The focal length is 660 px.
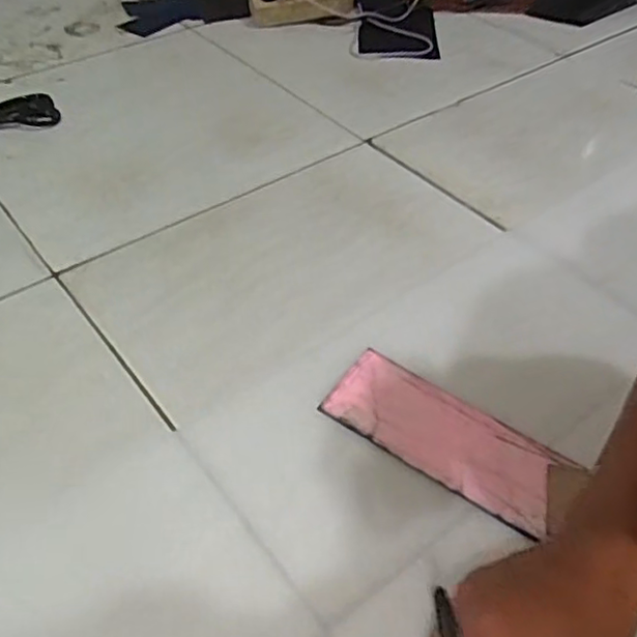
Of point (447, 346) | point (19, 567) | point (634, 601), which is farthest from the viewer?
point (447, 346)

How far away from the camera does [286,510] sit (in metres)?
0.456

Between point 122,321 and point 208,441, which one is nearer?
point 208,441

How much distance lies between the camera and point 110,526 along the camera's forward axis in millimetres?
439

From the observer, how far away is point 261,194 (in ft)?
2.304

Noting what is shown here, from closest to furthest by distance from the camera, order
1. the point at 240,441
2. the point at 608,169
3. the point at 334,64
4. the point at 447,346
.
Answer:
the point at 240,441, the point at 447,346, the point at 608,169, the point at 334,64

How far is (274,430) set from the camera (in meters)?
0.499

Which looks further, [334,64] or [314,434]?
[334,64]

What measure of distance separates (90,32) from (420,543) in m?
0.853

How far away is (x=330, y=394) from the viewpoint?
1.706ft

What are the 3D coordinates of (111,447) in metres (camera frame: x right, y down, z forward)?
(-0.155, 0.096, 0.484)

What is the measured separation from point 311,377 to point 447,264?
19.7 centimetres

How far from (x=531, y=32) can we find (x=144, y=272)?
0.762m

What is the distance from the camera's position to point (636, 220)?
0.702 m

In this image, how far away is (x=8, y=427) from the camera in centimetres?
48.7

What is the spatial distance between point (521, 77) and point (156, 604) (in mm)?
830

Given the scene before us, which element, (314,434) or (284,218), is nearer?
(314,434)

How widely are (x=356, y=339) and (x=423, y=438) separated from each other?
106mm

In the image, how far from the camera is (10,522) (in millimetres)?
436

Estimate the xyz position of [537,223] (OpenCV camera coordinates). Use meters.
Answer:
(0.222, -0.098, 0.691)

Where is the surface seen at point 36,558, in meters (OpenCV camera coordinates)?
(-0.183, 0.155, 0.419)

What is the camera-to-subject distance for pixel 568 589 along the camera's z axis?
0.330 metres

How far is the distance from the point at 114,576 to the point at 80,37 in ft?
2.625
